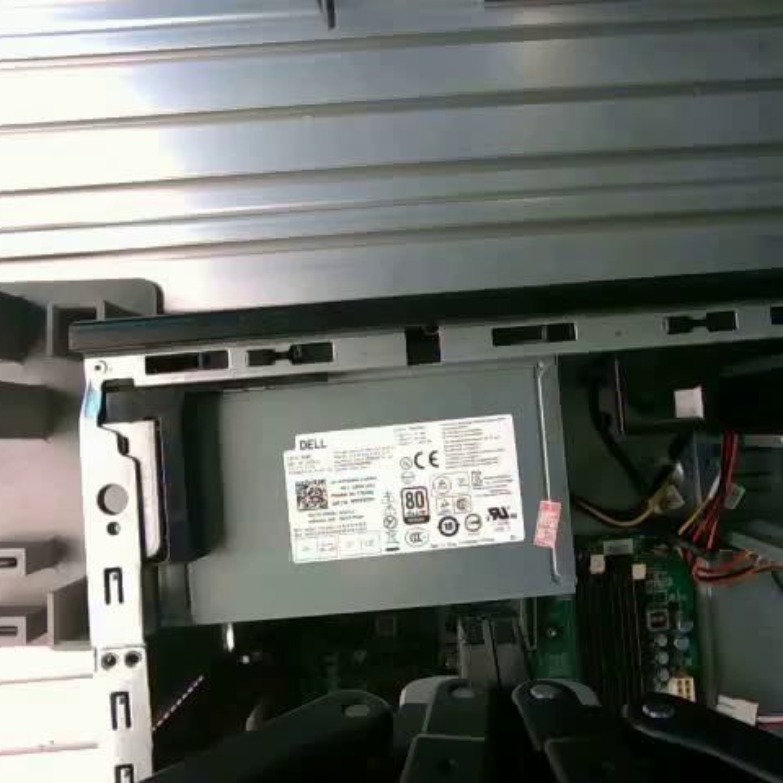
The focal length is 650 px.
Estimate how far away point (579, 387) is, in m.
0.368
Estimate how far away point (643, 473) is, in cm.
36.6
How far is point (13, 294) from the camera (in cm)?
37.2
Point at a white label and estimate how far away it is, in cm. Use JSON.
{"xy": [429, 485], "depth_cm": 21.6}
